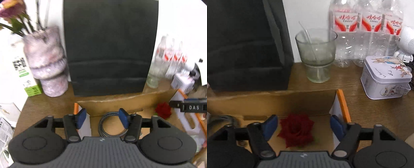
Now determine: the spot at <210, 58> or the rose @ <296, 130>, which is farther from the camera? spot at <210, 58>
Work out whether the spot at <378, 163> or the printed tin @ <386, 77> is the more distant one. printed tin @ <386, 77>
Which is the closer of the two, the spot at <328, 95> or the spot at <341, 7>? spot at <328, 95>
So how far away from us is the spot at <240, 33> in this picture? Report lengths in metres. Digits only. 0.193
